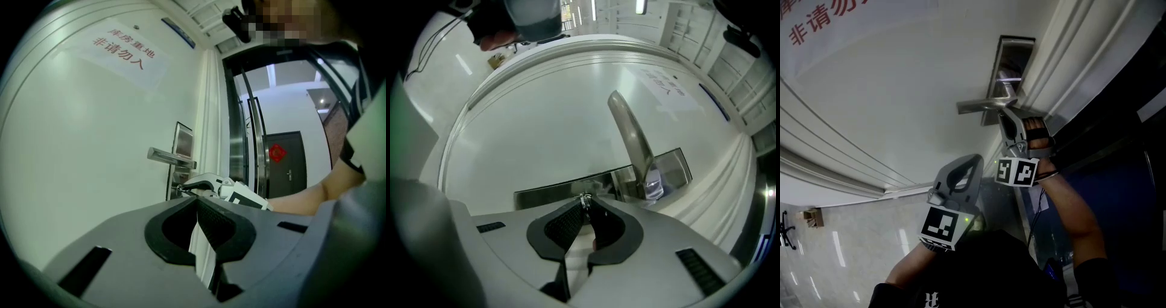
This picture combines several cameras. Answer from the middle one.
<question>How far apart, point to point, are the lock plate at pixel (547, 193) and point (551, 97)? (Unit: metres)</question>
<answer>approx. 0.242 metres</answer>
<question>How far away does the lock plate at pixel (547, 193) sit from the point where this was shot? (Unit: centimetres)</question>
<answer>approx. 13.3 centimetres</answer>
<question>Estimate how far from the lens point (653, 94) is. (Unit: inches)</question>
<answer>approx. 7.7 inches</answer>
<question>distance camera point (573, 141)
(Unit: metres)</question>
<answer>approx. 0.167 metres</answer>
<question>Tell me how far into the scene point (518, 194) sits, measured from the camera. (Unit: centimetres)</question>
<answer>approx. 13.8 centimetres</answer>
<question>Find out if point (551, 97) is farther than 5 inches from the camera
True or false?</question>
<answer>true</answer>
